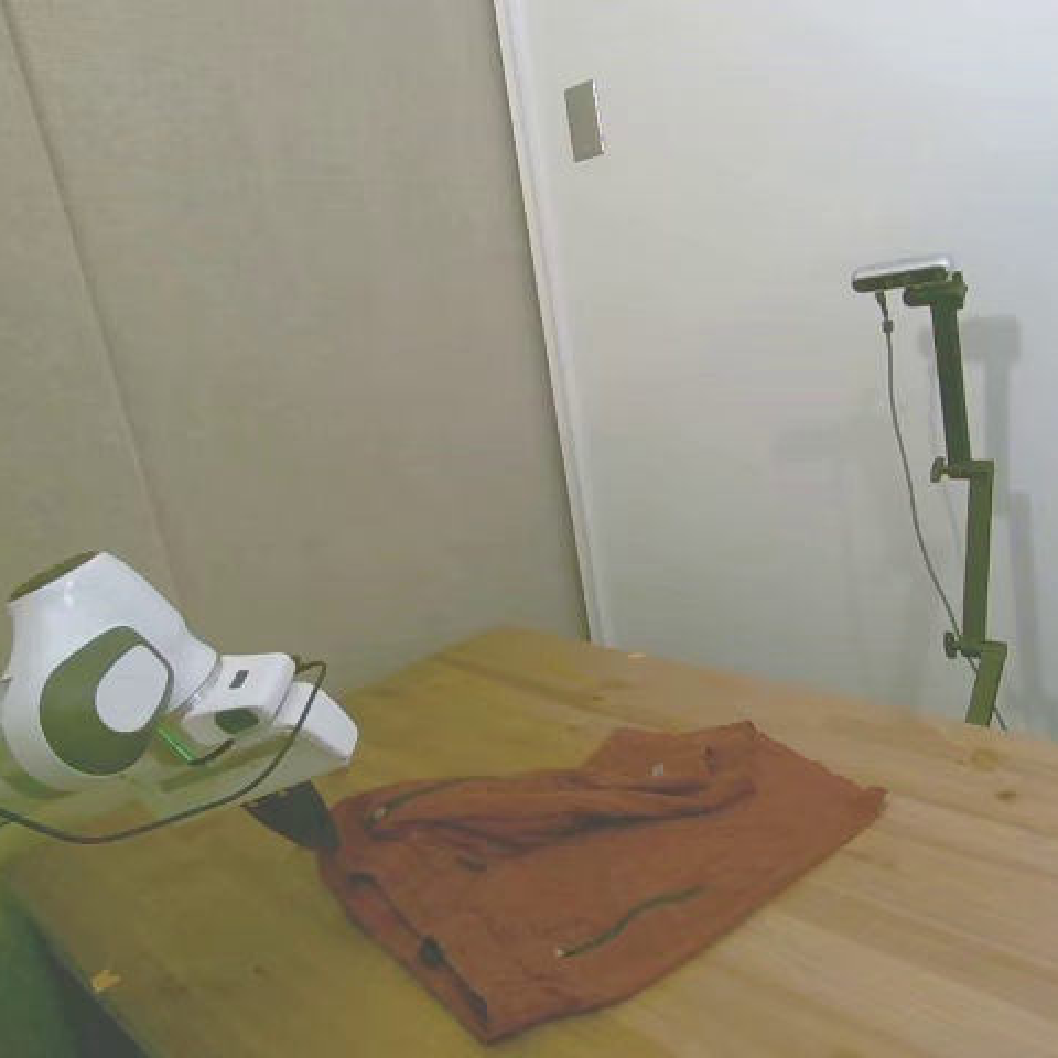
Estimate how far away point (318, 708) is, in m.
0.719
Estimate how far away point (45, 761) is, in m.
0.565
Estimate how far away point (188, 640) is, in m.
0.693
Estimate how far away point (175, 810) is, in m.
0.761
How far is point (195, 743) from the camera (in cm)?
68.7
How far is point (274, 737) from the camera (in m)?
0.717
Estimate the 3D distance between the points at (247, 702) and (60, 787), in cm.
13.3
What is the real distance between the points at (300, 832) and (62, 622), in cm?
29.8
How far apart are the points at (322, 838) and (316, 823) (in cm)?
1.9
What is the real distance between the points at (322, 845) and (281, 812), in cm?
5.1
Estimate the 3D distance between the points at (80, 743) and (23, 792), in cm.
6.1
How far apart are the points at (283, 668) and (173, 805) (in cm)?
17.6
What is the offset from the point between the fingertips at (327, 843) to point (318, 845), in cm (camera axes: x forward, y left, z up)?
-0.6, 0.6, 0.0
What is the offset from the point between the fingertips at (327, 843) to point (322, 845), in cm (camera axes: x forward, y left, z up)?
-1.5, -0.1, 0.3
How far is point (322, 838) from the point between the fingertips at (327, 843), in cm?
2.3
